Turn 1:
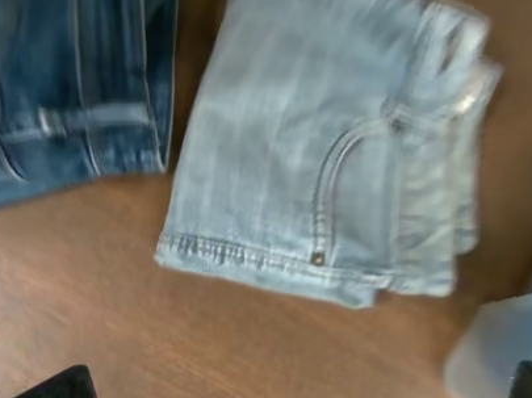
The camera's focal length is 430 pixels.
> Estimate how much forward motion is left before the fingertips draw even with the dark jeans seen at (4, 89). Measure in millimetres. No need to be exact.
182
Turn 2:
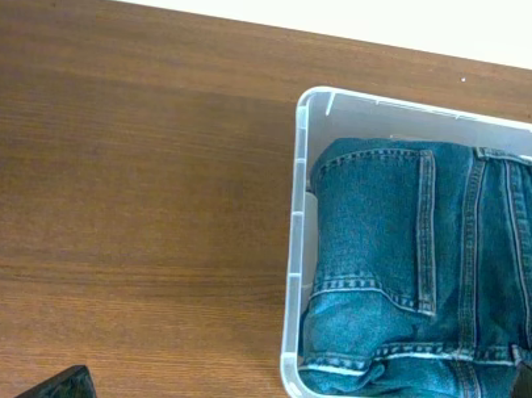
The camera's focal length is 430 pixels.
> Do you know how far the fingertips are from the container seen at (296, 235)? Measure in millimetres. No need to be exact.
226
